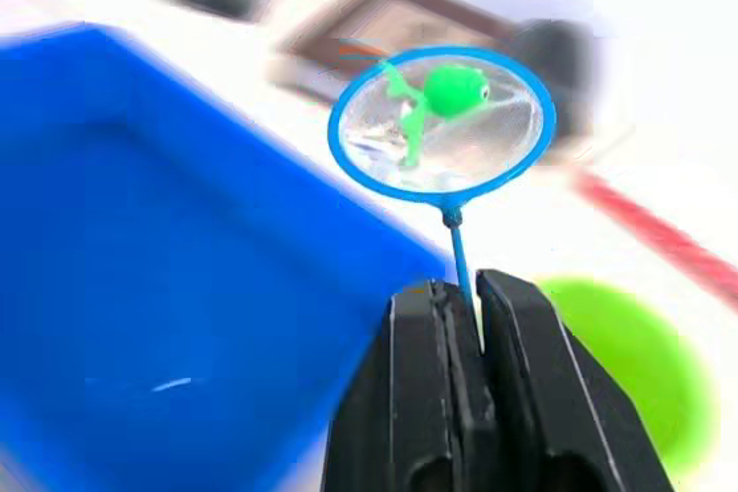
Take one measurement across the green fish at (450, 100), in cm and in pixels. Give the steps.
Real size ≈ 2.8 cm
Endpoints: (410, 111), (488, 91)
Size in the image = sqrt((488 - 410)^2 + (111 - 91)^2) = 81 px
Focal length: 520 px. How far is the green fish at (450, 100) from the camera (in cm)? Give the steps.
Distance = focal length * real size / size in the image = 520 * 2.8 / 81 = 18.0 cm
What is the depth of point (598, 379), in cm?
6.5
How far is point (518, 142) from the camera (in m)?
0.165
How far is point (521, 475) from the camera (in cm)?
6.1
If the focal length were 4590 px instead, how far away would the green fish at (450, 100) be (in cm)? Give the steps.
Distance = focal length * real size / size in the image = 4590 * 2.8 / 81 = 158.7 cm
